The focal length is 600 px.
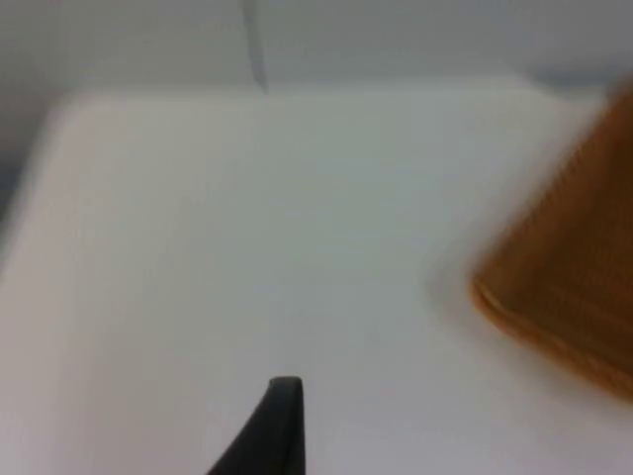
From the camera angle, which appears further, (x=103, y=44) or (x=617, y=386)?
(x=103, y=44)

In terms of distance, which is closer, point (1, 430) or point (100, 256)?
point (1, 430)

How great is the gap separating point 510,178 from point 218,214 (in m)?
0.253

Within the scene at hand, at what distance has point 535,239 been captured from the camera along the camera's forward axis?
480 mm

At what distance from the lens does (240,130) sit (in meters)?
0.566

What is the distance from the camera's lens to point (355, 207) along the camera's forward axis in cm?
51.5

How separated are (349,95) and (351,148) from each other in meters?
0.067

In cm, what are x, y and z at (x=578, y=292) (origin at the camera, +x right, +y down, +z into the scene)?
(19.2, 3.3, 45.6)

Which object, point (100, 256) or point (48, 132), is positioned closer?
point (100, 256)

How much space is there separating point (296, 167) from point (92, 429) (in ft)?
0.875

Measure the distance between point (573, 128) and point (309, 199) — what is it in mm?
248

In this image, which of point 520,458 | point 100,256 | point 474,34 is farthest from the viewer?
point 474,34

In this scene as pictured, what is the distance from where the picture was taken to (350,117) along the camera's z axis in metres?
0.569

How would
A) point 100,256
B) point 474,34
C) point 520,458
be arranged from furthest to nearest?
point 474,34 > point 100,256 > point 520,458

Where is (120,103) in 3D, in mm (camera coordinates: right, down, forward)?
(-193, -140, 590)

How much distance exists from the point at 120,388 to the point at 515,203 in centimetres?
34.5

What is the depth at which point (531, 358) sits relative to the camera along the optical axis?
1.448ft

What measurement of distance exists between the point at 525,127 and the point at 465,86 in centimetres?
7.2

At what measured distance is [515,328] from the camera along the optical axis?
434 millimetres

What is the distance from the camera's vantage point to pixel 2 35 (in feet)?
1.907

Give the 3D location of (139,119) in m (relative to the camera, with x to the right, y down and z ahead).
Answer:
(-0.171, -0.122, 0.578)

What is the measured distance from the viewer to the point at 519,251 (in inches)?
18.52

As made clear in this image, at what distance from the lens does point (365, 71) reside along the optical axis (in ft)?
1.958
